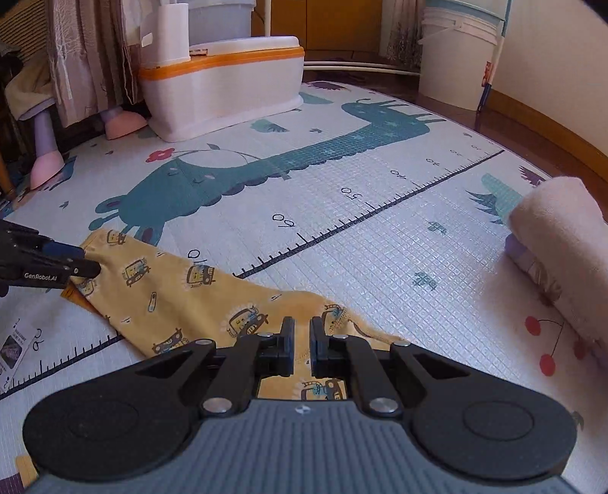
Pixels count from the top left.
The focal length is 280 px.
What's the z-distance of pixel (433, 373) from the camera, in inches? 2.8in
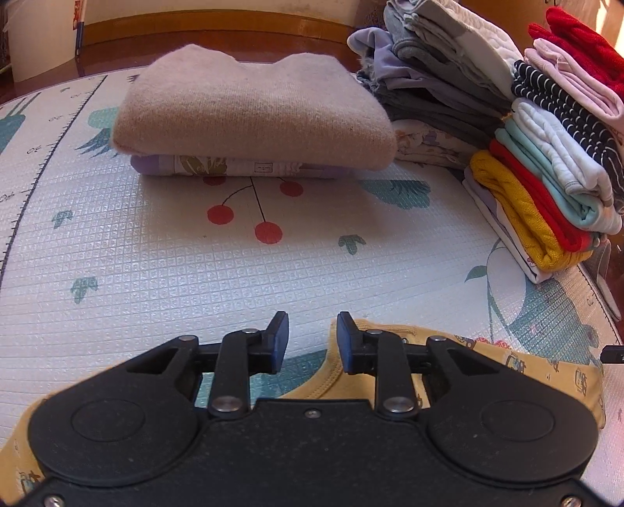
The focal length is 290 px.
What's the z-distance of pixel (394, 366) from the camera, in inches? 3.1in
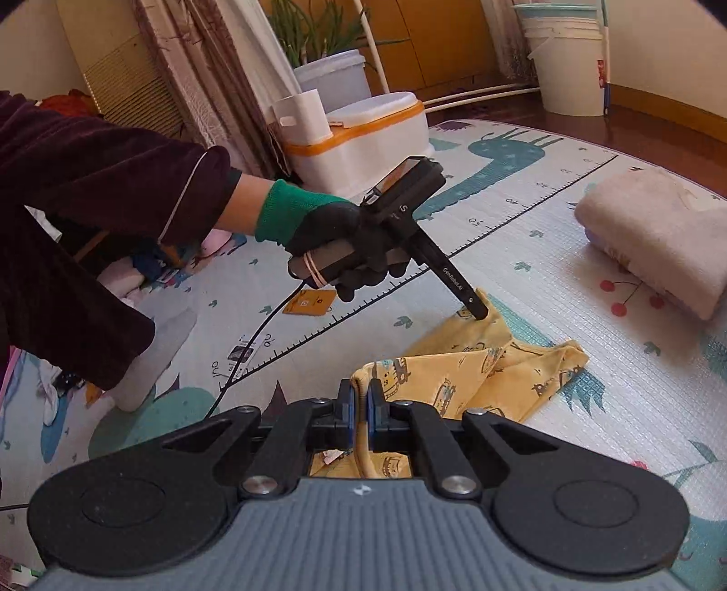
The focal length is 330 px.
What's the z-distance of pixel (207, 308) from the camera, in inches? 26.0in
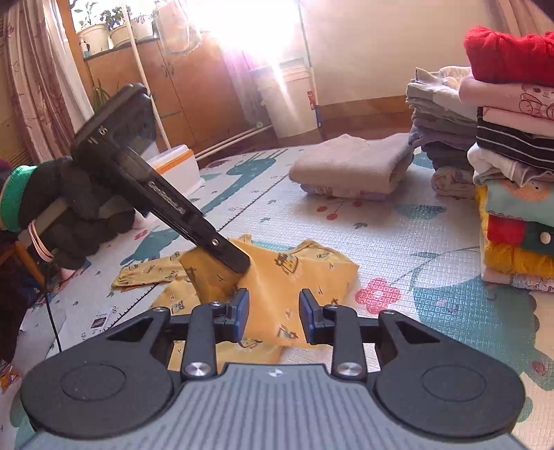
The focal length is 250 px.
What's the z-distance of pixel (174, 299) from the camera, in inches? 17.1in
